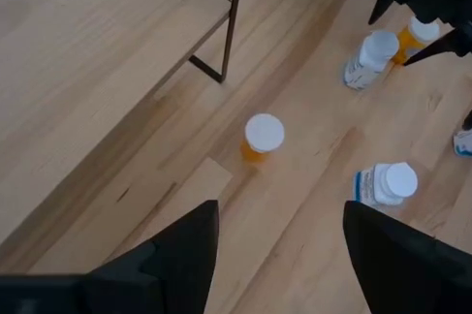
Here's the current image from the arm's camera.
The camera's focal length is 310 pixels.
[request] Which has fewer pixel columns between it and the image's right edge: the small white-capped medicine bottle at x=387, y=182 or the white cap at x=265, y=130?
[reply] the small white-capped medicine bottle
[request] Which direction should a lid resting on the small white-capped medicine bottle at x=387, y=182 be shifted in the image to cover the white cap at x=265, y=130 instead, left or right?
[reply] left
